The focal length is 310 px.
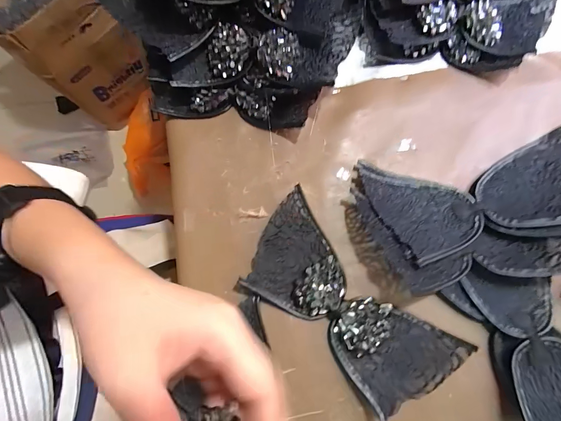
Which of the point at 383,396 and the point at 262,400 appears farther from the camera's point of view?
the point at 383,396

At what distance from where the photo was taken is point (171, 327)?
0.150 metres

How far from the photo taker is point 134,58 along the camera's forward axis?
0.993m

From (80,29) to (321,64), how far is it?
843 millimetres

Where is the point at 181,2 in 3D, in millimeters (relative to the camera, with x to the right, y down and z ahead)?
(-97, -203, 306)

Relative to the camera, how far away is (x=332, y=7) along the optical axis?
0.313 m

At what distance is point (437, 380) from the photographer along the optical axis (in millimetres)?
244

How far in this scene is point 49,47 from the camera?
82.4 cm

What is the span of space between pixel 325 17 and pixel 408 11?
0.347 ft

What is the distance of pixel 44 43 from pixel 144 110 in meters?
0.289

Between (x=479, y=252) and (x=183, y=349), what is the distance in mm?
270

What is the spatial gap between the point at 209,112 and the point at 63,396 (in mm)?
328

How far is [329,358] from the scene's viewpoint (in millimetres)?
269

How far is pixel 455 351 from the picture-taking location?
25.2cm

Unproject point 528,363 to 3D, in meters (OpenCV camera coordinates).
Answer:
(0.209, 0.128, 0.250)

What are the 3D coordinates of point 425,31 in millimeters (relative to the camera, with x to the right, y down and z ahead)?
(159, -195, 334)

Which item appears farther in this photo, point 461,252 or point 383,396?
point 461,252

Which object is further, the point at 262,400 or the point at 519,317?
the point at 519,317

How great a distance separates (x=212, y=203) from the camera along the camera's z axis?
30.8cm

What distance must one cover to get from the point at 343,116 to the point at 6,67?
59.58 inches

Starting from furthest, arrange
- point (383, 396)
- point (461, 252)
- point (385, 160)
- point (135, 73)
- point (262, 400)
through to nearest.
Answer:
point (135, 73) > point (385, 160) > point (461, 252) > point (383, 396) > point (262, 400)

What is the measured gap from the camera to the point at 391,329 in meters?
0.271

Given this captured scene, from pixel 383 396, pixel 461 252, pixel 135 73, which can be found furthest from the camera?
pixel 135 73
